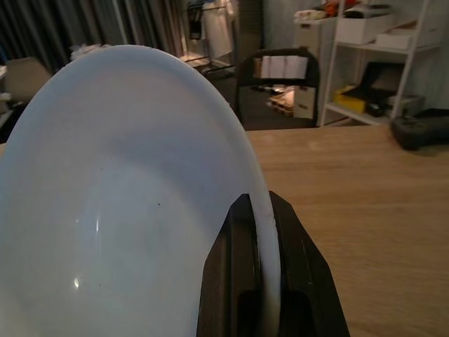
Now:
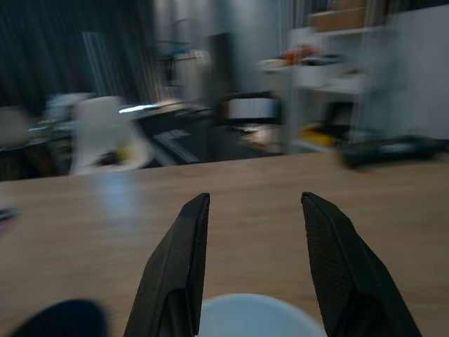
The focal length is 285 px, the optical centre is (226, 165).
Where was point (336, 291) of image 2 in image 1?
on the gripper
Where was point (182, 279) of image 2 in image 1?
on the gripper
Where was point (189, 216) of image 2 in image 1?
on the gripper
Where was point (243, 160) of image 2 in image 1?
[277, 131]
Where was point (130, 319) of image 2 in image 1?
on the gripper
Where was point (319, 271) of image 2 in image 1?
on the gripper
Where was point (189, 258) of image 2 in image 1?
on the gripper
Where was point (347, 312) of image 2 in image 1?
on the gripper
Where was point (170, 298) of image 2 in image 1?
on the gripper
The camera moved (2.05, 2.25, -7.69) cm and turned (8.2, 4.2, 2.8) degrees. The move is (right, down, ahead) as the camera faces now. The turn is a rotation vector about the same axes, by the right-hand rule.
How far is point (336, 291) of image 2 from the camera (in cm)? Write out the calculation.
In image 1: it moves with the camera, so can't triangulate
Depth ≈ 7.4 cm
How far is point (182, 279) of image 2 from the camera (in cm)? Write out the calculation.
In image 1: it moves with the camera, so can't triangulate
Depth ≈ 6.6 cm
